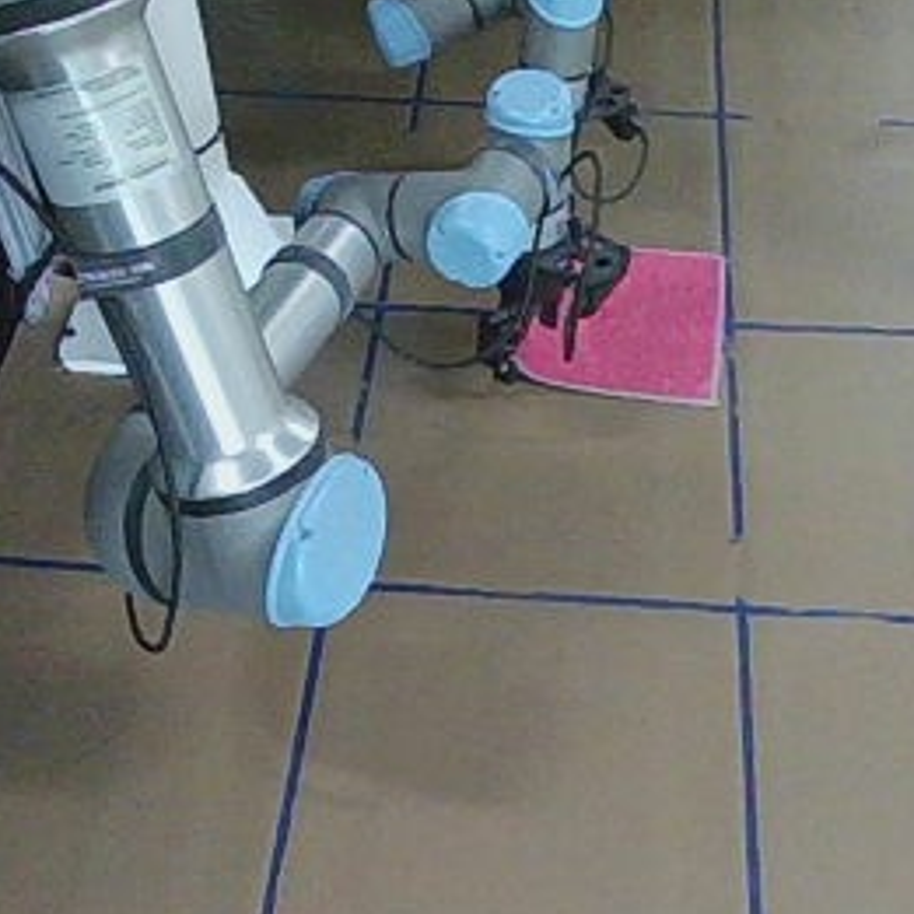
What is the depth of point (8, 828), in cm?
110.0
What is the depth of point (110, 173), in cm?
68.3
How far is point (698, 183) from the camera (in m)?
1.613
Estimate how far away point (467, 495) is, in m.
1.315
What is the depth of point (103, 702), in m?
1.174
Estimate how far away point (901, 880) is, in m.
1.077
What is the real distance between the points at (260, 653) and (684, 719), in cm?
39.8
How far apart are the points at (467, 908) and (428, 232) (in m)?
0.568
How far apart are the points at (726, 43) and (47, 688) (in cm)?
129.0
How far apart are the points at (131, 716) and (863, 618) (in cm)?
69.0
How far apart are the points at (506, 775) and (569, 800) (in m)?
0.060
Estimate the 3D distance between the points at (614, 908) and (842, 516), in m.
0.494
